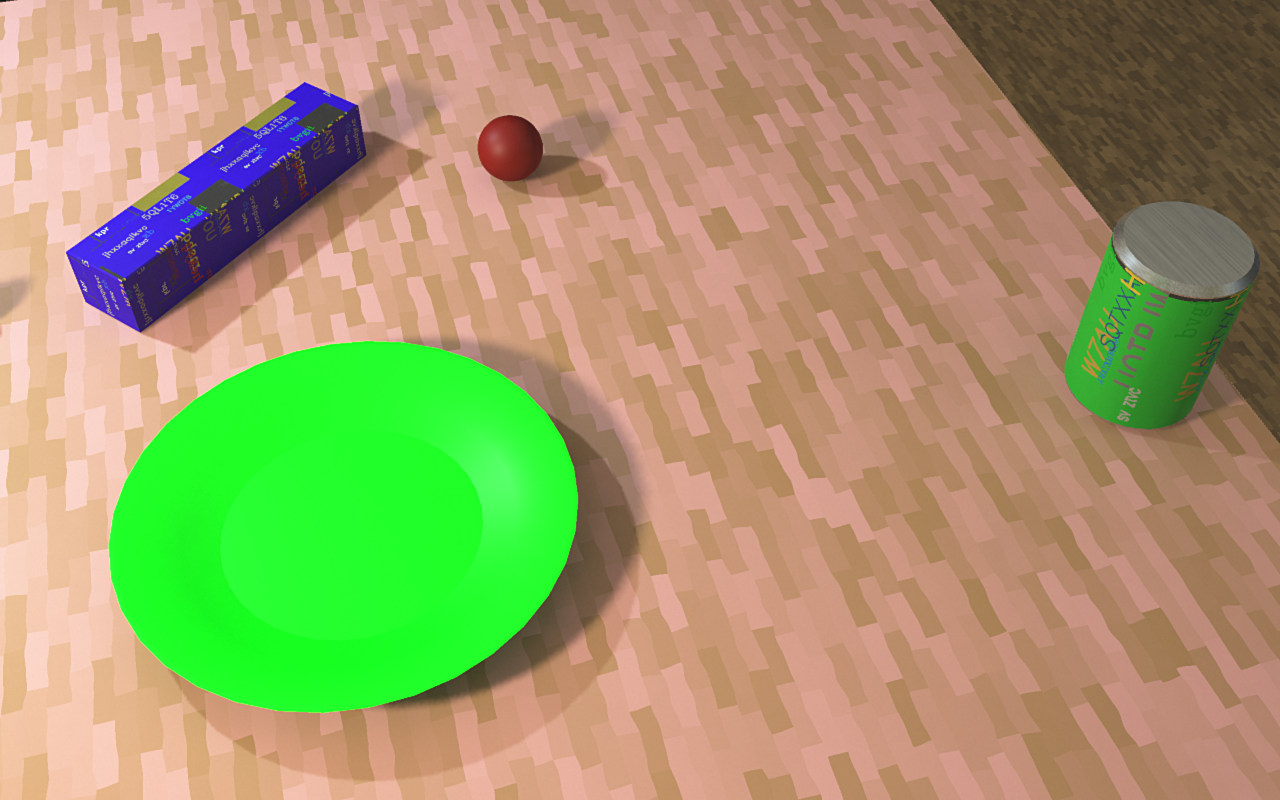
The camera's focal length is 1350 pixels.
The camera is separated from the can @ (x=1159, y=313) by 69.0 cm.
In the real scene, the ball @ (x=510, y=148) and the box @ (x=217, y=206) are separated by 18.4 cm, point to point.
In this image, the depth of the plate @ (x=343, y=526) is roughly 69.8 cm.
From the can @ (x=1159, y=313) to the plate @ (x=343, y=526) it is 43.4 cm.
